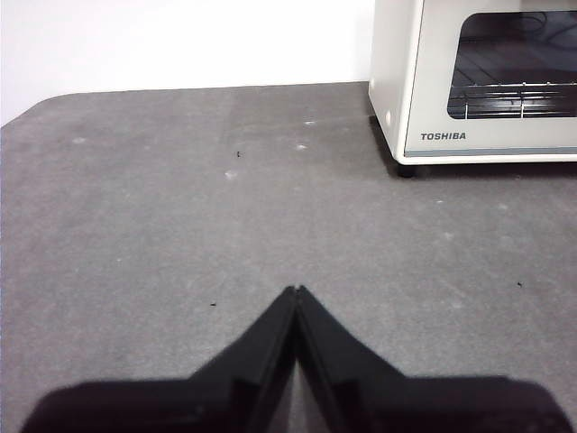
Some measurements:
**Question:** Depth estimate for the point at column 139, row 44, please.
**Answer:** 65.3 cm

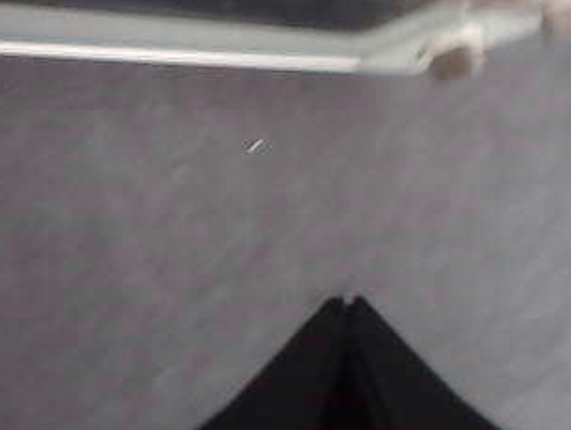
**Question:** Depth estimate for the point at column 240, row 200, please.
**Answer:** 43.8 cm

